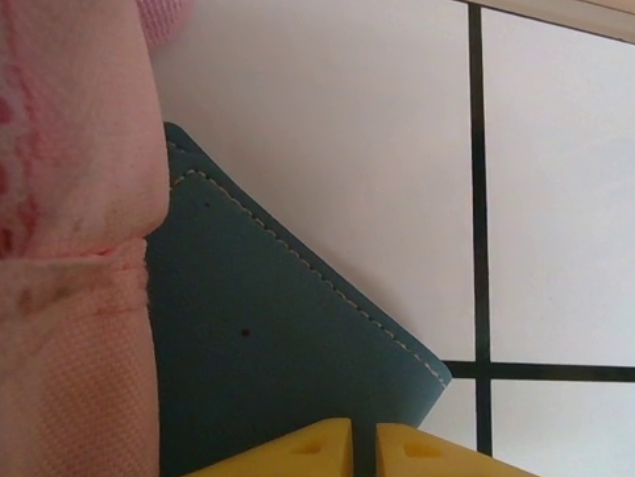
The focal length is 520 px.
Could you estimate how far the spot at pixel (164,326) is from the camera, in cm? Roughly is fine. It's about 10 centimetres away.
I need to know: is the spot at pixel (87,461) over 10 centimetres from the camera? No.
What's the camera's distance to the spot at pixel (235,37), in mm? It's 124 millimetres away.
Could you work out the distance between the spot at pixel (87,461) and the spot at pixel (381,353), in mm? Roughly 56 millimetres.
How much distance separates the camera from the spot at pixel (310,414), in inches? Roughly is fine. Estimated at 4 inches.
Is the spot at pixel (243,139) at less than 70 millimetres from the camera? No.
